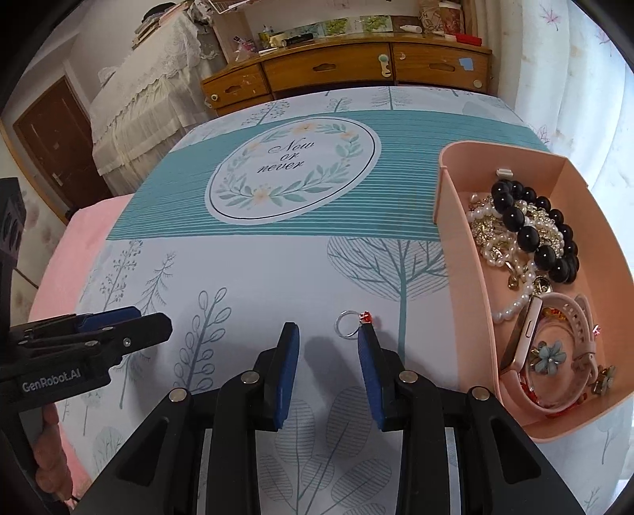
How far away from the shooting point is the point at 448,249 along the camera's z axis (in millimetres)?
133

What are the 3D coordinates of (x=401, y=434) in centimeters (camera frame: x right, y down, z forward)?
(3.8, 8.2, 9.9)

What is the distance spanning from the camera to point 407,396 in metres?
0.070

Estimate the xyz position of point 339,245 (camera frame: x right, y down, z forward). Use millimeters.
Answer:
(9, -19, 167)

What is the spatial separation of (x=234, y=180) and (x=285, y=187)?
0.078 metres

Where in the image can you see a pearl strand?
(511, 305)

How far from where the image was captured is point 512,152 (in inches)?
4.87

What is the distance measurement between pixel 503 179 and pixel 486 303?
128 mm

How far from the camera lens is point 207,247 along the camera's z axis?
0.652 ft

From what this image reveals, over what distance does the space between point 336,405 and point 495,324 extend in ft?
0.330

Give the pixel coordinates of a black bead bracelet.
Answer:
(531, 234)

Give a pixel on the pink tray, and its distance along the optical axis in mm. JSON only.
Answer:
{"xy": [468, 277], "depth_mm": 99}

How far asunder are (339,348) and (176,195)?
295mm

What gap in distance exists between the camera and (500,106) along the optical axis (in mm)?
253

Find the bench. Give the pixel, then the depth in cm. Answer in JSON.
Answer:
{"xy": [254, 273], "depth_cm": 17.1}

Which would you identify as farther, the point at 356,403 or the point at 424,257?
the point at 424,257

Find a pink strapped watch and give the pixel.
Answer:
[555, 349]

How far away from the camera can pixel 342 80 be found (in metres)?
0.690

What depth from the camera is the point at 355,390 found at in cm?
11.7

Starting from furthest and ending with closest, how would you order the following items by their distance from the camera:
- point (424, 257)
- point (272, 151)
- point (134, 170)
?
point (134, 170)
point (272, 151)
point (424, 257)

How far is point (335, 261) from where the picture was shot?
0.529 feet

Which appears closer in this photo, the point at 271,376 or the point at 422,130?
the point at 271,376
